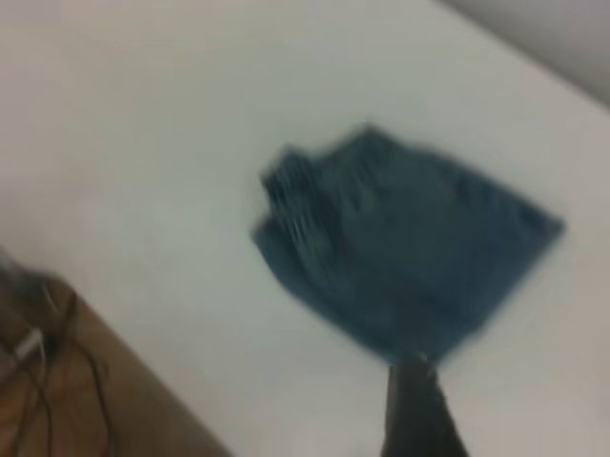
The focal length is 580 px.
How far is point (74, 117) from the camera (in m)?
0.709
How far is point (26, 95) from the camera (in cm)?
72.6
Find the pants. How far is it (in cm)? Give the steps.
Position in the image: (410, 258)
Edges: (275, 165), (498, 305)
Apparent size = √((498 − 275)² + (305 − 165)²) = 263 px
True size ≈ 28.4 cm
Depth = focal length × true size / apparent size = 580 × 28.4 / 263 = 62.6 cm
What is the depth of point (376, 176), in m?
0.644
